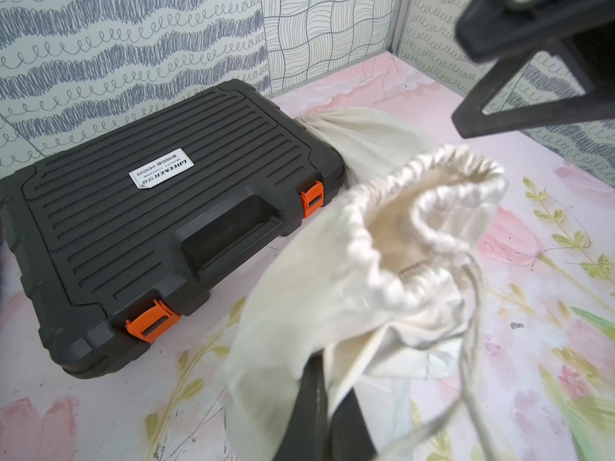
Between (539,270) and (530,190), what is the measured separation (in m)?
0.150

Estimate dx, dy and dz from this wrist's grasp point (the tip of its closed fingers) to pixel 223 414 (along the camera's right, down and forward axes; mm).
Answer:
(-92, 129, 182)

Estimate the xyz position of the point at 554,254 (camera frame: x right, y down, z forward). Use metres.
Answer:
(0.370, 0.034, 0.360)

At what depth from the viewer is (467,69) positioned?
59.6cm

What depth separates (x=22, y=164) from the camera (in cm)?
42.9

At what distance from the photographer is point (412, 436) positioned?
254 mm

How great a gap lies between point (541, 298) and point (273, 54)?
61.2 cm

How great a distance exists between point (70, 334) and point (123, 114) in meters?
0.359

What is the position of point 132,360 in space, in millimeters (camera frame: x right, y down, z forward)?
(-185, 130, 294)

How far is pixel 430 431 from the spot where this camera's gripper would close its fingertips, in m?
0.245

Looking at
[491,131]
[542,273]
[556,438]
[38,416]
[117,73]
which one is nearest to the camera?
[491,131]

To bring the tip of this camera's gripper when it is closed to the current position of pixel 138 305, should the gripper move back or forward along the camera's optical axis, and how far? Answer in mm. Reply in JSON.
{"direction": "forward", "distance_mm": 168}

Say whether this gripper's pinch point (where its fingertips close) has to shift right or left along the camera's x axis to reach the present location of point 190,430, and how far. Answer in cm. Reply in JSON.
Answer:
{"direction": "left", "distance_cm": 12.3}

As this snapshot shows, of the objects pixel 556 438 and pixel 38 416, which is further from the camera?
pixel 38 416

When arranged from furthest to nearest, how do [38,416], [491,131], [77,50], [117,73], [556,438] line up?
[117,73] > [77,50] > [38,416] > [556,438] > [491,131]

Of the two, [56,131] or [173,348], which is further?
[56,131]

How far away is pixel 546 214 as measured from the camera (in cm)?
39.6

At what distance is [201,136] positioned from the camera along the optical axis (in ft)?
1.246

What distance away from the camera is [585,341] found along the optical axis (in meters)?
0.300

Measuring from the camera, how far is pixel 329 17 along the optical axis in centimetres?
55.4

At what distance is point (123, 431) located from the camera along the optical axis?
0.899ft

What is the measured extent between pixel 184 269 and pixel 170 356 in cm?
10.1

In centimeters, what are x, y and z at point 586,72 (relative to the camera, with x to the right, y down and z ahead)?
(13.6, -7.2, 11.5)

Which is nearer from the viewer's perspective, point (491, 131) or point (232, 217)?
point (491, 131)

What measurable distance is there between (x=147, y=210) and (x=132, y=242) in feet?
0.134

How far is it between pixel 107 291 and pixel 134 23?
362 millimetres

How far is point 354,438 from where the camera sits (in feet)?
0.199
